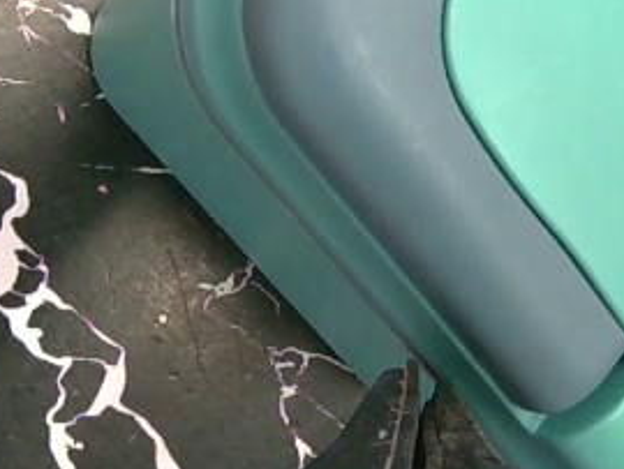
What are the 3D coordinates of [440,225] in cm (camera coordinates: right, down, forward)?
(1.6, -0.1, 11.2)

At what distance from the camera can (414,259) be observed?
0.381 ft

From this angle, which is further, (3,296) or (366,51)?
(3,296)

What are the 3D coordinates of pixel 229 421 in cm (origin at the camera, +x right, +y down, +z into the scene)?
(-2.4, 5.6, 27.2)

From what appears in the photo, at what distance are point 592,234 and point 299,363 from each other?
0.553ft

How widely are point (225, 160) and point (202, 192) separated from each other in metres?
0.056

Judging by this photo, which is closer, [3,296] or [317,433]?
[3,296]

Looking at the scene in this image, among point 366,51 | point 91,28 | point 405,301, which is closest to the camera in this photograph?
point 366,51

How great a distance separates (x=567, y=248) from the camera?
0.118 m

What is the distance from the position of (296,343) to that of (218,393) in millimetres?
27

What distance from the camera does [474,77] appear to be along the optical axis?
10.9 centimetres

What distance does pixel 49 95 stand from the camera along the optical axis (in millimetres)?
242

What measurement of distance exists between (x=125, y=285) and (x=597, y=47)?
0.170m

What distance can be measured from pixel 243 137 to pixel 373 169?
2.0cm

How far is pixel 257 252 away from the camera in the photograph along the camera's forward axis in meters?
0.242

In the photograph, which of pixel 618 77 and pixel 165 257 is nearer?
pixel 618 77

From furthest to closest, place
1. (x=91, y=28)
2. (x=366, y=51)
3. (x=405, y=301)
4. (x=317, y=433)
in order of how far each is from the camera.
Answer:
1. (x=317, y=433)
2. (x=91, y=28)
3. (x=405, y=301)
4. (x=366, y=51)

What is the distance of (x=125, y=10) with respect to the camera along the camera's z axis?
0.204 metres

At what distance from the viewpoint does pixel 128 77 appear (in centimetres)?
21.1

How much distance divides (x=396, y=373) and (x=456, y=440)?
0.032 m

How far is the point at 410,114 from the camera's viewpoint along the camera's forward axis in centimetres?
10.7

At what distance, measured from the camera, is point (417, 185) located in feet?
0.360

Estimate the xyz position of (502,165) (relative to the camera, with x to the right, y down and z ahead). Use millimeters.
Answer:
(24, -9, 112)
